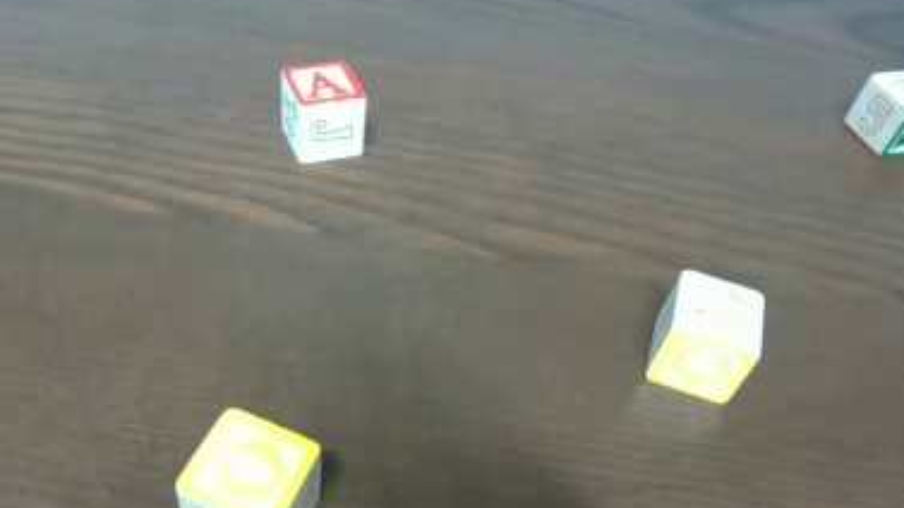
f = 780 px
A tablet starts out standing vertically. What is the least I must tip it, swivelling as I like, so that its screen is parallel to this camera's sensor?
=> ~43 deg
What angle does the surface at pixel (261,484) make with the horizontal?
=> ~3 deg
